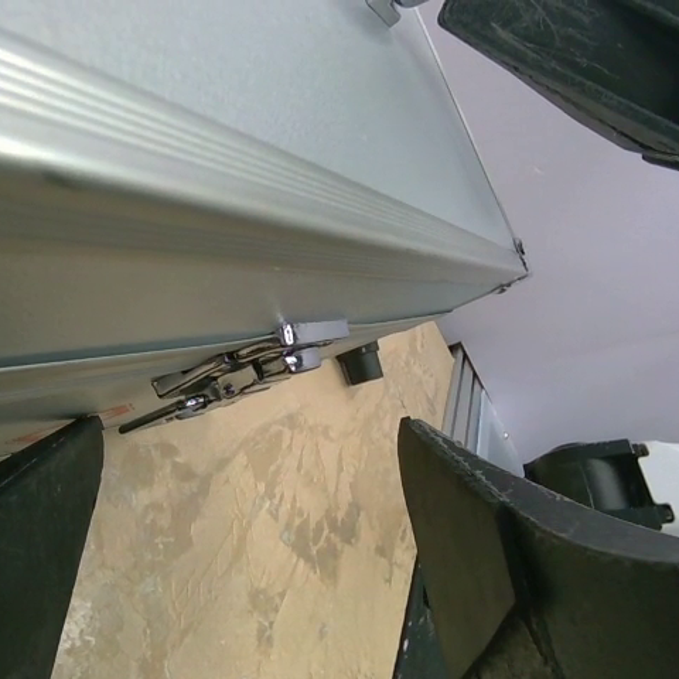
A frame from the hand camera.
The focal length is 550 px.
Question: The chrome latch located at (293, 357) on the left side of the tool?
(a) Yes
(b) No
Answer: (b) No

